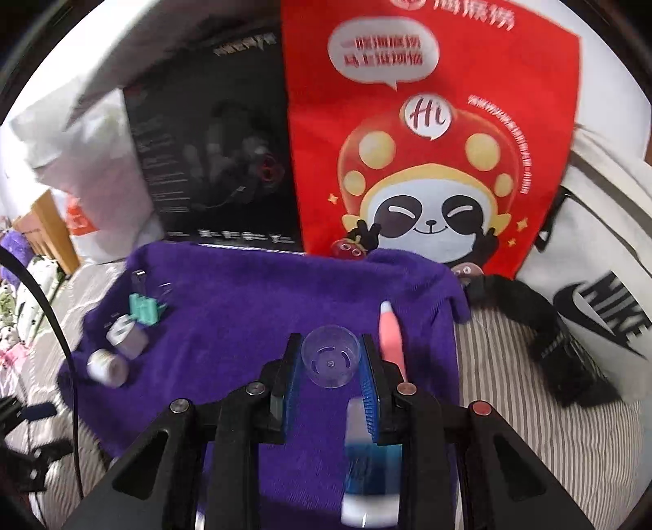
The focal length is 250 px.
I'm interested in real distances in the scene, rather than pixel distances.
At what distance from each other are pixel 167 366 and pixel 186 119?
0.752 feet

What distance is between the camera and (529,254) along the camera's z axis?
0.636 feet

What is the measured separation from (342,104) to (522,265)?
22.5cm

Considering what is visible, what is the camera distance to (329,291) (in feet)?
0.708

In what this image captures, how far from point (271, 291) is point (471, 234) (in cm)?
18.7

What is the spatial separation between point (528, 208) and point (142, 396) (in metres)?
0.367

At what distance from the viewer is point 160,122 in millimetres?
178

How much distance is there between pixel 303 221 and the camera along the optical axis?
0.753 ft

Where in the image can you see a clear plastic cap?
(331,361)

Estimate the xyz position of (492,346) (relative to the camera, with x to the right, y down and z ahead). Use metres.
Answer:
(0.144, 0.062, 0.185)

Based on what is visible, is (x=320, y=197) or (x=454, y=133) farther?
(x=320, y=197)

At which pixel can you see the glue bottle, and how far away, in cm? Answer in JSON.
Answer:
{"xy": [389, 338], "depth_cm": 18.1}

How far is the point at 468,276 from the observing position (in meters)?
0.217

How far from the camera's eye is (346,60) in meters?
0.122

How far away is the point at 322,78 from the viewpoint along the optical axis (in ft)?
0.441

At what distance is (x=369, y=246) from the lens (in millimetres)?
220

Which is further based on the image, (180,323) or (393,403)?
(180,323)

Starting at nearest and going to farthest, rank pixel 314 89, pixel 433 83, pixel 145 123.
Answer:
pixel 433 83 → pixel 314 89 → pixel 145 123

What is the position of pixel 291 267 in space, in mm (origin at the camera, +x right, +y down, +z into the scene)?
(-34, -8, 216)
